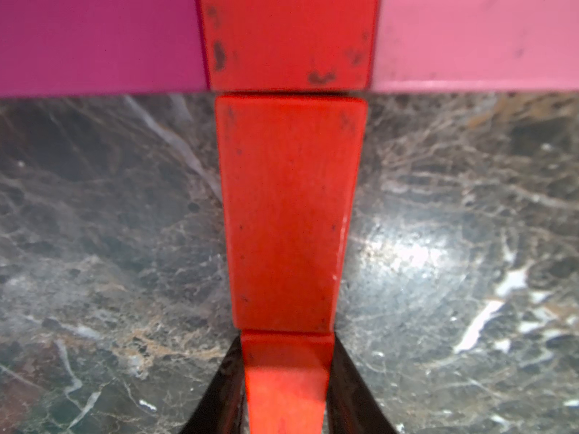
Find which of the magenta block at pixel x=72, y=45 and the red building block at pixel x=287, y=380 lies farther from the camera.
red building block
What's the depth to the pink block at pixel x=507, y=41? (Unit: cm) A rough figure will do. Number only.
4
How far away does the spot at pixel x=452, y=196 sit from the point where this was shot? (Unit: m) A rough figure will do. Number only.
0.07
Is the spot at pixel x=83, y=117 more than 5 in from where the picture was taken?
no
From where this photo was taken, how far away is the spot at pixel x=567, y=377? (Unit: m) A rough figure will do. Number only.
0.10
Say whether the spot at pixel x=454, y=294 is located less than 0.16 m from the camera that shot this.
yes
